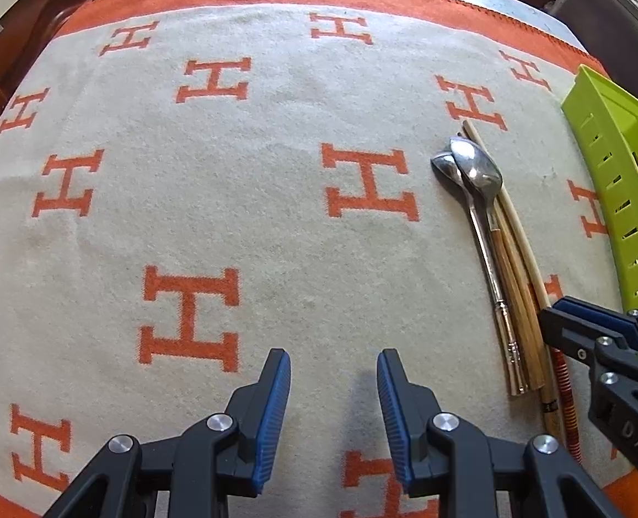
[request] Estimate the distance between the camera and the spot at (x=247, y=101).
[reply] ~0.182 meters
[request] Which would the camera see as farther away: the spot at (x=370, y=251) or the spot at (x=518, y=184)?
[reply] The spot at (x=518, y=184)
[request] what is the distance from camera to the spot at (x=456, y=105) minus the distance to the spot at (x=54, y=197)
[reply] ~0.048 meters
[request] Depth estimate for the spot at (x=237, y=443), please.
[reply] ~0.075 meters
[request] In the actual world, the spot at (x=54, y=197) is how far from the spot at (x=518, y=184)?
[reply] ~0.278 meters
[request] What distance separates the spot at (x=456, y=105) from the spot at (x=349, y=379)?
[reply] ~0.185 meters
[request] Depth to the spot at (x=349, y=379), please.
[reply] ~0.135 meters
